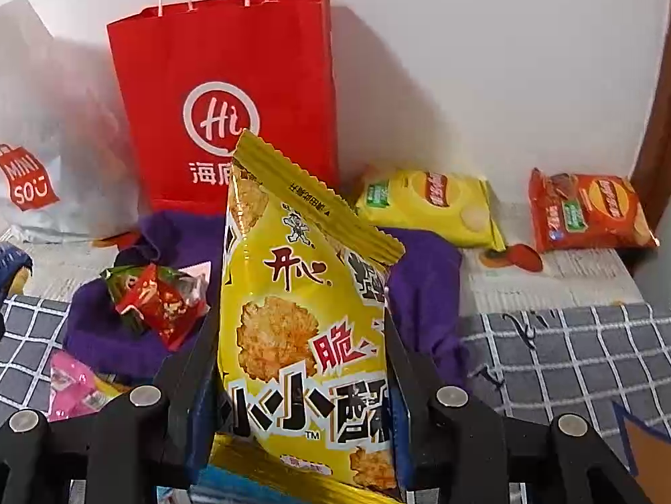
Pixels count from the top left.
* **gripper opening for the yellow cracker packet at pixel (299, 357):** 3.8cm
* **depth to the yellow cracker packet at pixel (299, 357):** 8.4cm
* **camera depth of the glossy yellow snack bag at pixel (449, 206):** 46.0cm
